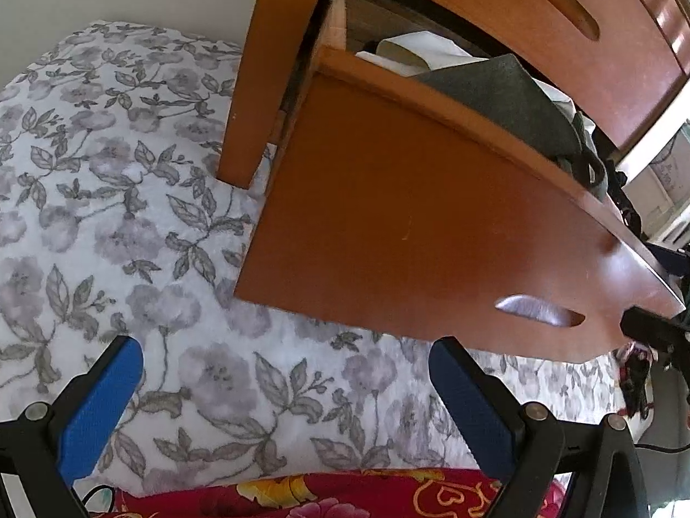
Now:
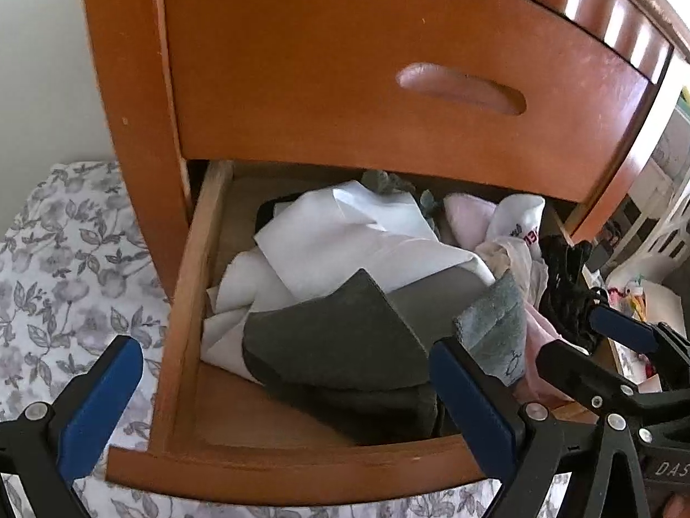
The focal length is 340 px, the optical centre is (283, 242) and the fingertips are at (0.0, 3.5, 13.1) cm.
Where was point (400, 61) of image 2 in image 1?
out of view
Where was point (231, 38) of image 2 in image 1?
out of view
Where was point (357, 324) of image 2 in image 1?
[510, 88]
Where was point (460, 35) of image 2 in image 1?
out of view
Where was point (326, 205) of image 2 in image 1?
[443, 40]
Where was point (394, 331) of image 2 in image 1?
[541, 101]
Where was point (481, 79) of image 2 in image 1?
[576, 1]
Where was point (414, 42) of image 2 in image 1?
out of view
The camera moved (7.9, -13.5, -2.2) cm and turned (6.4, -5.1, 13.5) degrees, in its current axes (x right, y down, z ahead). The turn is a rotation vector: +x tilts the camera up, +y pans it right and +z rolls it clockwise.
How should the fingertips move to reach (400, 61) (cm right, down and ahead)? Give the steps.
In image 1: out of view, so can't triangulate
Depth ≈ 16.9 cm
Right of the camera ≈ 6.8 cm
Down from the camera ≈ -10.5 cm
From the fingertips = (right, down, depth) − fingertips = (6.8, -10.5, 16.9) − (0.0, 3.5, 13.1) = (6.8, -14.0, 3.8) cm
Between the fingers? no
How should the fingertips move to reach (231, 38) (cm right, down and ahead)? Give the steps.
In image 1: out of view, so can't triangulate
Depth ≈ 16.3 cm
Right of the camera ≈ -2.9 cm
Down from the camera ≈ -11.3 cm
From the fingertips = (right, down, depth) − fingertips = (-2.9, -11.3, 16.3) − (0.0, 3.5, 13.1) = (-2.9, -14.8, 3.2) cm
Between the fingers? no
